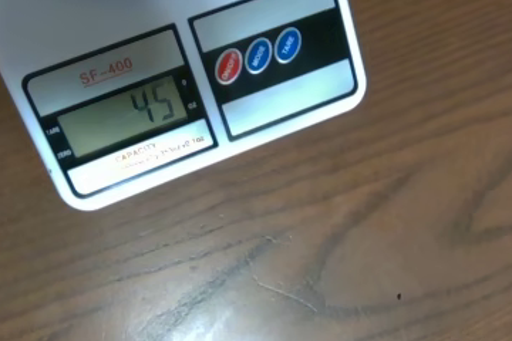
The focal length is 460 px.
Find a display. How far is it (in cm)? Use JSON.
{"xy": [144, 110], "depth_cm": 19.8}
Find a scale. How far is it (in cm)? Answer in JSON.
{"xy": [172, 67], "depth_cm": 19.7}
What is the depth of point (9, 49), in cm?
18.1
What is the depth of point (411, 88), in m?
0.241
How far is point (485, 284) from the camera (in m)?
0.269
